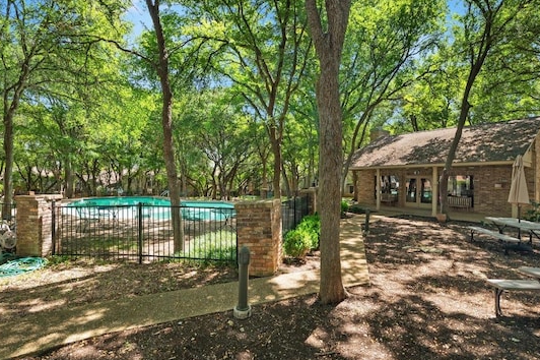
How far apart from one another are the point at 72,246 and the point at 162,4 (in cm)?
743

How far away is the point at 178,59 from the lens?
8796 mm

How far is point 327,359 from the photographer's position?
3.00 m

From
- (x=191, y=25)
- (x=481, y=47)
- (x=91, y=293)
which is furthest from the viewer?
(x=481, y=47)

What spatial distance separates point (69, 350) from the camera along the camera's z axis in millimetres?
3152

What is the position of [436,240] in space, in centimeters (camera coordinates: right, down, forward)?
(532, 194, 920)

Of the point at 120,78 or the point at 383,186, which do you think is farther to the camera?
the point at 383,186

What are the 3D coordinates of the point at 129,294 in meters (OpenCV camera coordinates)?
(-2.39, 1.94, 4.73)

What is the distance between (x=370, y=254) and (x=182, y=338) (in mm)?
5354

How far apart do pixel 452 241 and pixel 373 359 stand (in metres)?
7.58

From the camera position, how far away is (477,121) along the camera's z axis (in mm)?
22677

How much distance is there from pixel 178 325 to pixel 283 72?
10929mm

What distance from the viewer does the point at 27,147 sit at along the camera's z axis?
22912mm

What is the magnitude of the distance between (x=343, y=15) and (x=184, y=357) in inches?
191

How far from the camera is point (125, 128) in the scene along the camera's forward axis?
1402 cm

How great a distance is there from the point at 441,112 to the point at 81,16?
23.3 m

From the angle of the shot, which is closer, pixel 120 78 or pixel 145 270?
pixel 145 270

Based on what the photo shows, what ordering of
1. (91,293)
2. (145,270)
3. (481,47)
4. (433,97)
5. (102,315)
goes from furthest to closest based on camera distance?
(433,97), (481,47), (145,270), (91,293), (102,315)

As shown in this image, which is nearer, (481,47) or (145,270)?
(145,270)

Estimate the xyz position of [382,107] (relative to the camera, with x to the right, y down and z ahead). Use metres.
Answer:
(8.33, -5.40, 21.53)

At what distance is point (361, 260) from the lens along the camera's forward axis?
651 cm

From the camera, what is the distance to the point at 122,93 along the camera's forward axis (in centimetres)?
956

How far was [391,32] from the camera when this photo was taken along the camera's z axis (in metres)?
12.1
